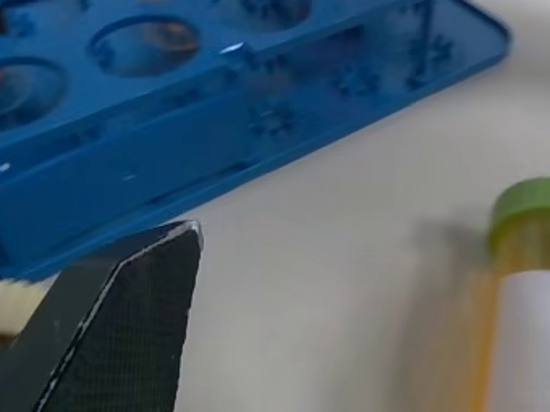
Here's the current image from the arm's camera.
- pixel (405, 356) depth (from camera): 6.2 inches
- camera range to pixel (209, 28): 6.8 inches
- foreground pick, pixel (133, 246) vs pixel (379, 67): Pixel (133, 246)
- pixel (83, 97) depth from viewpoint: 6.1 inches
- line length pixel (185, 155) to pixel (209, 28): 1.4 inches
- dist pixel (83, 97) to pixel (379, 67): 4.3 inches
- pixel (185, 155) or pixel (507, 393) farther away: Pixel (185, 155)
